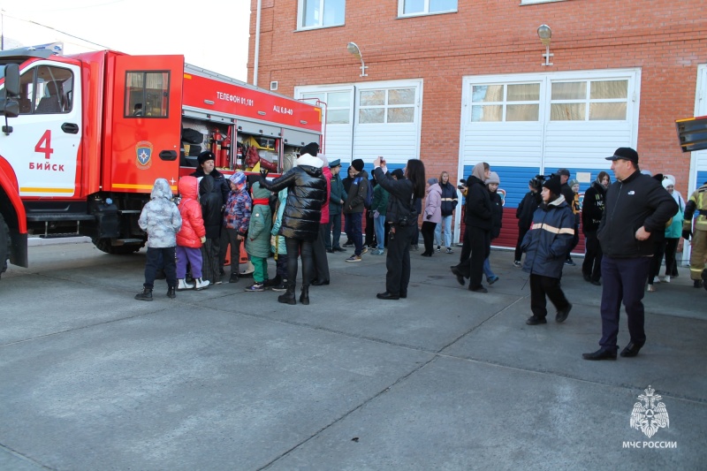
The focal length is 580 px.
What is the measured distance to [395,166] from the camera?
48.6 feet

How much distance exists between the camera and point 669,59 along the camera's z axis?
11773mm

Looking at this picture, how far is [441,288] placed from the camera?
8.45m

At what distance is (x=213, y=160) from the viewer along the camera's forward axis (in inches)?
320

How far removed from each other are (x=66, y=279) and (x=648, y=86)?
11.4 m

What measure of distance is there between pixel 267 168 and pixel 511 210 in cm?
624

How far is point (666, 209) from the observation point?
4738 mm

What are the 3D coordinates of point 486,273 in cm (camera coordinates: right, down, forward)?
(201, 57, 876)

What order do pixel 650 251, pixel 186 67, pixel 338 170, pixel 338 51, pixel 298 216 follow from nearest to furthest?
pixel 650 251 < pixel 298 216 < pixel 186 67 < pixel 338 170 < pixel 338 51

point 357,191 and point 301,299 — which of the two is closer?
point 301,299

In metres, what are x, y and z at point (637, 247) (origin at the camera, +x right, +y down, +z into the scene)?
(2.43, 0.11, 4.96)

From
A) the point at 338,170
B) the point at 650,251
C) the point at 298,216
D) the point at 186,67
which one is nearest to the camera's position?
the point at 650,251

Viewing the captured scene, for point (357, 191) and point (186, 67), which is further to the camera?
point (357, 191)

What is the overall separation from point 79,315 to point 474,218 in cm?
502

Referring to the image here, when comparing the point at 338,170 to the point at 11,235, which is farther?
the point at 338,170

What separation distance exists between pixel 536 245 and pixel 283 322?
2852 mm

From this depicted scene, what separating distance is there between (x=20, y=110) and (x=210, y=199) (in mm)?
2611

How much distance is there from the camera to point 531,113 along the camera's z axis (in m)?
13.2

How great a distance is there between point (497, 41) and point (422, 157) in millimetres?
3175

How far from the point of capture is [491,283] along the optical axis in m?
8.70

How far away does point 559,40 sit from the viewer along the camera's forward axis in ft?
41.8

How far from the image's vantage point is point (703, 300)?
8.09 metres

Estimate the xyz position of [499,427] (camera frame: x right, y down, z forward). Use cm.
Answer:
(94, 124, 374)
